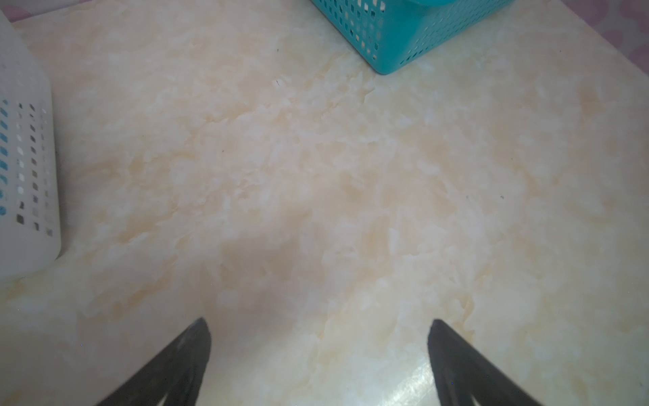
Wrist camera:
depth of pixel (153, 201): 8 inches
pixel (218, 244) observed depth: 8 inches
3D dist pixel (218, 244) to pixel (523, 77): 16 inches
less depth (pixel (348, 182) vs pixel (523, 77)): Pixel (348, 182)
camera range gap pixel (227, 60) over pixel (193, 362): 7 inches
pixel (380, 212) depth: 9 inches
